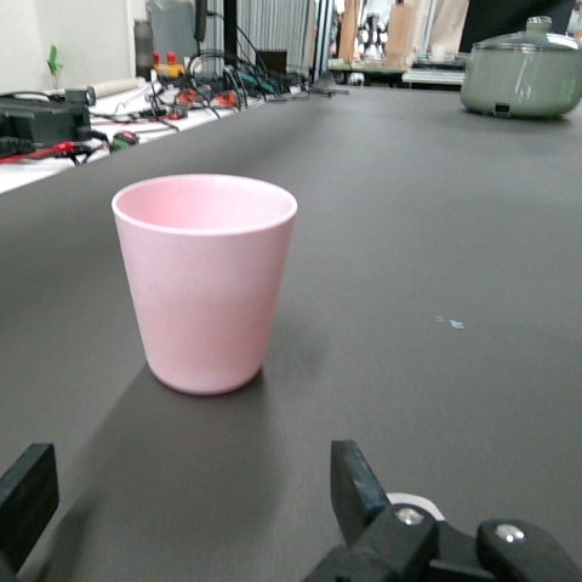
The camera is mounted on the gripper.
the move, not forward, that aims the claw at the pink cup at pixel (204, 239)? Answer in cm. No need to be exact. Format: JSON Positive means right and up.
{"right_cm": 0, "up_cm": 8}
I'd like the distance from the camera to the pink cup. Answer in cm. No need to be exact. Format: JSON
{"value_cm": 16}
